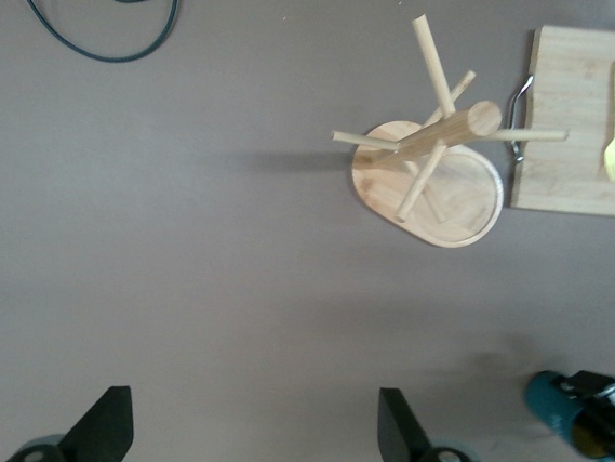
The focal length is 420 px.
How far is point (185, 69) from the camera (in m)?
0.559
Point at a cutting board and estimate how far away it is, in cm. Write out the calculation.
Pixel: (562, 175)
Edges: (567, 211), (581, 29)
Size in pixels = √((581 - 567)² + (211 - 29)²) = 183 px
Actual size ≈ 23.9 cm
Distance from the camera = focal length · actual size / size in pixels = 420 · 23.9 / 183 = 54.9 cm
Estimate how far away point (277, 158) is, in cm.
57.6
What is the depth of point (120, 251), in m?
0.585
